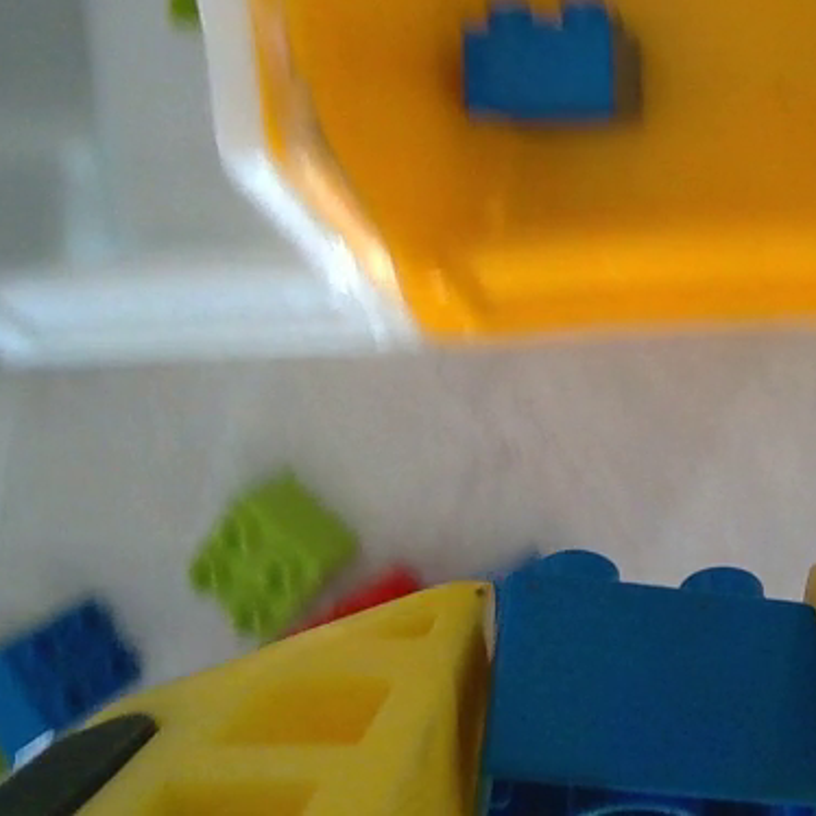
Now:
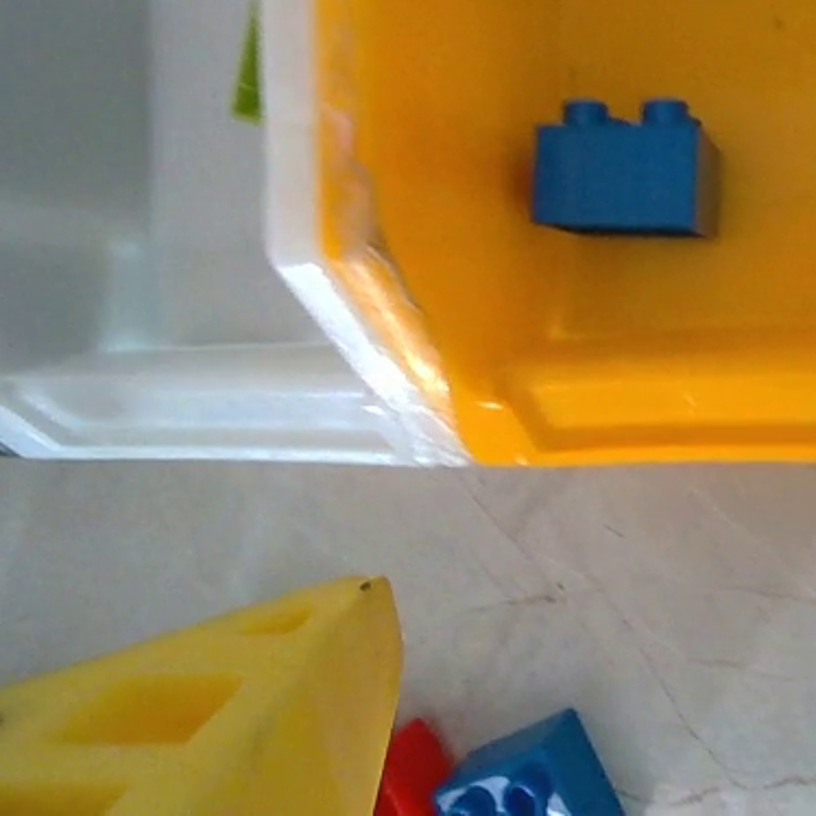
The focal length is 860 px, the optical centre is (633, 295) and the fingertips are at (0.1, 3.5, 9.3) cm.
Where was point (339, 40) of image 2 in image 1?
out of view
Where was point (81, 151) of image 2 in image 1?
[17, 53]
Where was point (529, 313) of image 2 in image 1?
[468, 202]
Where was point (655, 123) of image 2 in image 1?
[574, 27]
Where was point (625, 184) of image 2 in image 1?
[548, 82]
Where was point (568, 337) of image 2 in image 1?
[506, 222]
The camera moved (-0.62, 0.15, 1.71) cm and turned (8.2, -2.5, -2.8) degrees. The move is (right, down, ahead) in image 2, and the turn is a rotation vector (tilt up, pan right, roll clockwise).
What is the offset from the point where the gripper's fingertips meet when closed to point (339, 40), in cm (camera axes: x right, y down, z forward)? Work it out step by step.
Match in image 1: out of view, so can't triangulate
Depth by eye ≈ 12.4 cm
Right of the camera = (x − centre x) × depth ÷ focal length = (339 − 633) × 12.4 ÷ 860 = -4.2 cm
Down from the camera = (y − centre y) × depth ÷ focal length = (40 − 295) × 12.4 ÷ 860 = -3.7 cm
Offset = (right, down, depth) − fingertips = (-4.2, -3.7, 12.4) − (0.1, 3.5, 9.3) = (-4.3, -7.2, 3.1) cm
If I closed now, would that point be between the fingertips? no
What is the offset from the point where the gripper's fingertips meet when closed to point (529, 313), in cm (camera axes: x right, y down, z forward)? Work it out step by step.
Match in image 1: (468, 202)
Lens distortion: small
Corrected for the turn = (468, 202) rotated by (-8.2, 2.5, 2.8) degrees = (509, 319)
Parallax in x = 509 − 529 = -20 px
Pixels from centre = 509 − 633 = -124 px
Depth = (focal length × move right − pixels from centre × move ahead) ÷ parallax = (860 × (-0.62) − (-124) × 1.71) ÷ (-20) = (-533.2 − (-212.04)) ÷ (-20) = -321.16 ÷ (-20) = 16.1 cm
Right of the camera = (x − centre x) × depth ÷ focal length = (529 − 633) × 16.1 ÷ 860 = -1.9 cm
Down from the camera = (y − centre y) × depth ÷ focal length = (313 − 295) × 16.1 ÷ 860 = 0.3 cm
Offset = (right, down, depth) − fingertips = (-1.9, 0.3, 16.1) − (0.1, 3.5, 9.3) = (-2.0, -3.2, 6.8) cm
If I closed now, would that point be between the fingertips? no
